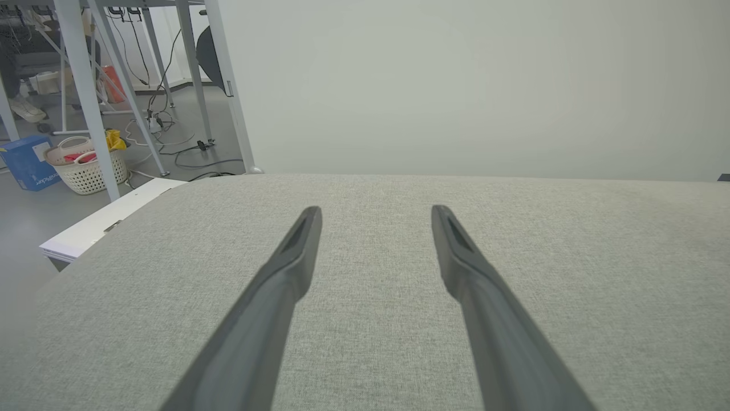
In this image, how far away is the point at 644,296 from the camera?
22.8 centimetres

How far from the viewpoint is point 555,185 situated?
40.8cm

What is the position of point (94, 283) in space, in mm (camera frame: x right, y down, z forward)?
(-269, 88, 264)

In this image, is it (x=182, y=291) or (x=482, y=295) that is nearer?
(x=482, y=295)

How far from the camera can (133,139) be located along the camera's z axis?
1.65m

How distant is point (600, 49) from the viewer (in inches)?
19.56

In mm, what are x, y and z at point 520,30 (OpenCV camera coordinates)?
(286, -301, 497)

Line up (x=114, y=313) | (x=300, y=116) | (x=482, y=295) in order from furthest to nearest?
(x=300, y=116), (x=114, y=313), (x=482, y=295)

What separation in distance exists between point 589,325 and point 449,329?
110mm

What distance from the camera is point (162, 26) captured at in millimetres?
2247

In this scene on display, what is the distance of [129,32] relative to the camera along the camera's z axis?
81.41 inches

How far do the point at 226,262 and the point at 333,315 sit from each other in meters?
0.13

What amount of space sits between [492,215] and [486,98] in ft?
1.12

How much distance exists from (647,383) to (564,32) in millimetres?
558

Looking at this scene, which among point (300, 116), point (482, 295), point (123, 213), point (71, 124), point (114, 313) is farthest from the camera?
point (71, 124)

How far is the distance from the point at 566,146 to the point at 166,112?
248.1cm

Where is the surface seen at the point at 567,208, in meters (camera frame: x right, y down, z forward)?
(0.256, 0.016, 0.343)

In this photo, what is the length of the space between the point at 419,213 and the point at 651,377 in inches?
9.07

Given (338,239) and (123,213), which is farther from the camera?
(123,213)

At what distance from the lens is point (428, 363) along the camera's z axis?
0.627 ft

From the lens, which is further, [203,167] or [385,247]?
[203,167]

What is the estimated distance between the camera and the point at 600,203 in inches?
14.01

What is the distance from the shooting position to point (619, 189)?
0.40 meters
